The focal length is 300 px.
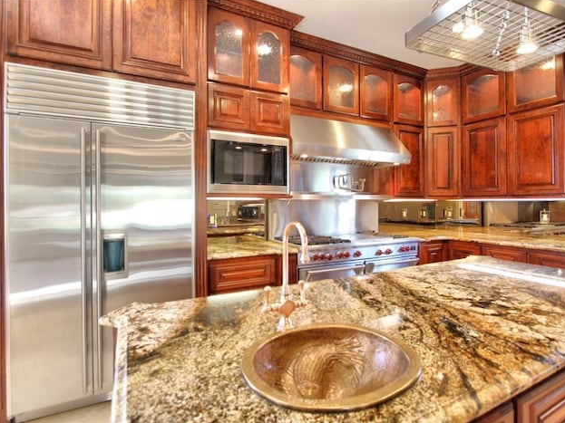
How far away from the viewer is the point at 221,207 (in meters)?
2.87

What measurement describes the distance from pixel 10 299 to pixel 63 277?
0.86 feet

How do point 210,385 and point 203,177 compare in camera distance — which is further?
point 203,177

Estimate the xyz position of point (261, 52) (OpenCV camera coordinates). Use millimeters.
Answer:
(-172, -1332, 2476)

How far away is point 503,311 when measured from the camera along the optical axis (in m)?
1.01

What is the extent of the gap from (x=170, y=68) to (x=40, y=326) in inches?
70.4

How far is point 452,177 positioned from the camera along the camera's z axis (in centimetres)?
343

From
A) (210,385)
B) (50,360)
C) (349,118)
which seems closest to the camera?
(210,385)

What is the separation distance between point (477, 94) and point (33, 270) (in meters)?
4.27

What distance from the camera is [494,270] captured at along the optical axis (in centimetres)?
160

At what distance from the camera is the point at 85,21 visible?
71.8 inches

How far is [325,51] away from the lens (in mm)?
2937

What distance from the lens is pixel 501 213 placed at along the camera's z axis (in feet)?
12.8

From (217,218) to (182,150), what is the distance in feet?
3.18

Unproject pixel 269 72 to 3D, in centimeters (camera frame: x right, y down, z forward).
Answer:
(-11, -118, 250)

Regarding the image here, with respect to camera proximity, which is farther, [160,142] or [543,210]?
[543,210]

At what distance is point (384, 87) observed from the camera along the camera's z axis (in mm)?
3303

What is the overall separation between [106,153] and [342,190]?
2.33 metres

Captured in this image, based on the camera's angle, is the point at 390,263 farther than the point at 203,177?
Yes

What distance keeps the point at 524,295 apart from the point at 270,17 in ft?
8.32

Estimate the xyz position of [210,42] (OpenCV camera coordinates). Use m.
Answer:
(-0.54, -1.28, 2.25)

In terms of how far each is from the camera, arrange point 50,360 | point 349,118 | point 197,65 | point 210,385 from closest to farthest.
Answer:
1. point 210,385
2. point 50,360
3. point 197,65
4. point 349,118

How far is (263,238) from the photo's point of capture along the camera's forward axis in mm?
3053
